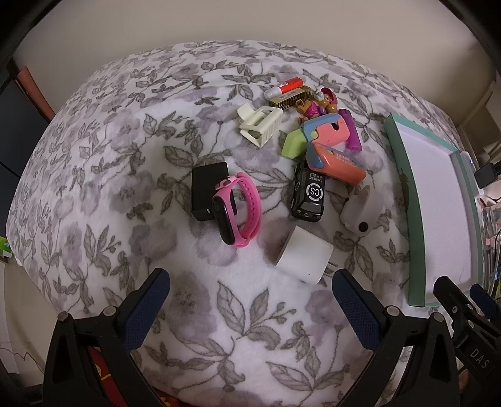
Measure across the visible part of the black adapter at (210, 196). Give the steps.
Actual size ≈ 5.6 cm
Opposite edges: (210, 164), (210, 219)
Size in pixels = 219 - 164 = 55 px
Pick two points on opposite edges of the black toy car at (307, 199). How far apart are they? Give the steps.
Actual size ≈ 5.1 cm
Opposite edges: (305, 220), (311, 170)
Size in pixels = sqrt((311 - 305)^2 + (220 - 170)^2) = 50 px
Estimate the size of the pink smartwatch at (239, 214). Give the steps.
Actual size ≈ 6.2 cm
Opposite edges: (227, 177), (249, 241)
Size in pixels = sqrt((249 - 227)^2 + (241 - 177)^2) = 68 px
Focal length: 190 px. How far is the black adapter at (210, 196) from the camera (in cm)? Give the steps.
Distance from the camera = focal length * actual size / size in pixels = 190 * 5.6 / 55 = 19.3 cm
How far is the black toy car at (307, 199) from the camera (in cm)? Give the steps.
Distance from the camera = focal length * actual size / size in pixels = 190 * 5.1 / 50 = 19.4 cm
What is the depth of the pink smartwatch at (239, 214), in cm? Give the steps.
Distance from the camera = focal length * actual size / size in pixels = 190 * 6.2 / 68 = 17.3 cm
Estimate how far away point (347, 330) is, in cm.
15.7
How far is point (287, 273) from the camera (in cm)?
18.0
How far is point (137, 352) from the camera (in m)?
0.15
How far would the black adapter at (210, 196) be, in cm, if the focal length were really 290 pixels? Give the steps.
Distance from the camera = focal length * actual size / size in pixels = 290 * 5.6 / 55 = 29.5 cm
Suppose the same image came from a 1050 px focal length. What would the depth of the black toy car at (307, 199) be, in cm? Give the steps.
Distance from the camera = focal length * actual size / size in pixels = 1050 * 5.1 / 50 = 107.1 cm
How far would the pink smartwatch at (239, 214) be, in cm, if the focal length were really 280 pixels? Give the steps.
Distance from the camera = focal length * actual size / size in pixels = 280 * 6.2 / 68 = 25.5 cm
